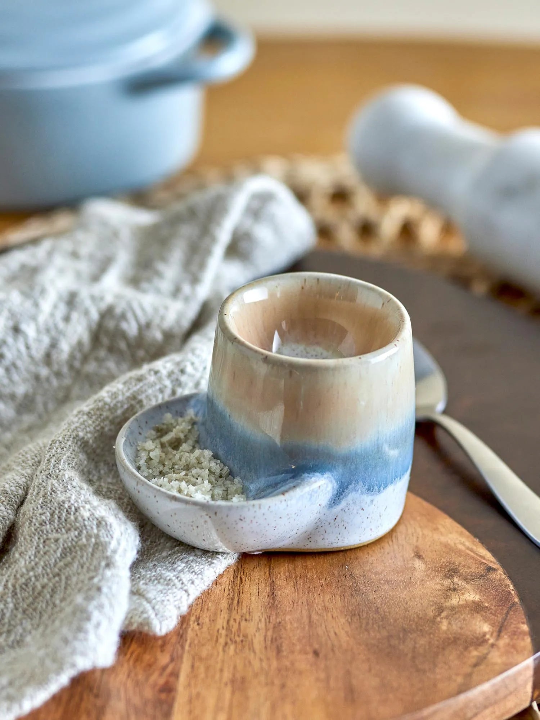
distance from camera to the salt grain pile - 357 mm
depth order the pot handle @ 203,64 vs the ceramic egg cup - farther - The pot handle
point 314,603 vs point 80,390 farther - Point 80,390
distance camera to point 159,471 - 353 mm
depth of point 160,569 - 348 mm
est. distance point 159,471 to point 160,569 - 28 mm
